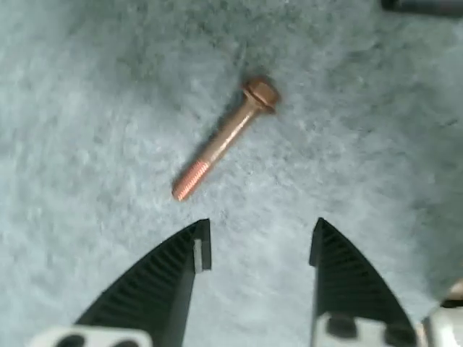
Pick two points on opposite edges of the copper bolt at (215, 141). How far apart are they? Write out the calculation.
True size ≈ 6.5 cm
Endpoints: (181, 175), (271, 86)
Size in pixels = √((271 - 181)² + (175 - 86)²) = 127 px
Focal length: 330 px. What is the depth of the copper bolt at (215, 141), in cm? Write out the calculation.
Distance from the camera = focal length × true size / size in pixels = 330 × 6.5 / 127 = 16.9 cm
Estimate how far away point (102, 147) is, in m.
0.166
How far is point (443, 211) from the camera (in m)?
0.194
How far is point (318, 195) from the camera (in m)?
0.185
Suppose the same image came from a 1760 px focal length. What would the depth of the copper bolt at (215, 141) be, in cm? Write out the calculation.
Distance from the camera = focal length × true size / size in pixels = 1760 × 6.5 / 127 = 90.1 cm
